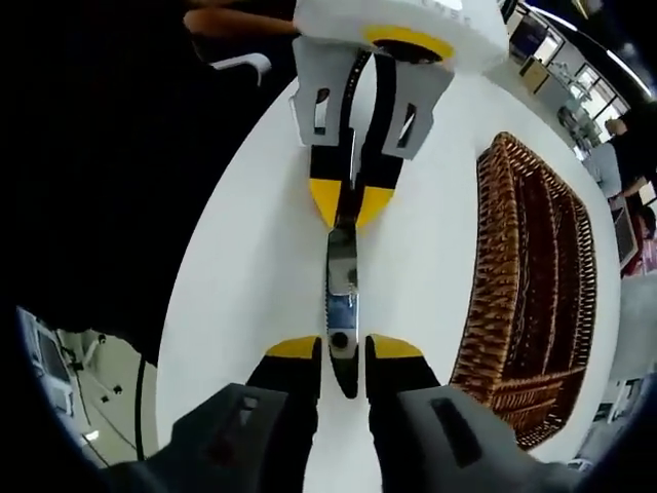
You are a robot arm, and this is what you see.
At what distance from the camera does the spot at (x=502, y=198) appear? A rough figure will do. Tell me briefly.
About 0.16 metres from the camera.
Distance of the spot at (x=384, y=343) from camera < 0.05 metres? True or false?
false
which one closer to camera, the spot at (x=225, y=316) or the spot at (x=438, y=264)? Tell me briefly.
The spot at (x=225, y=316) is nearer.
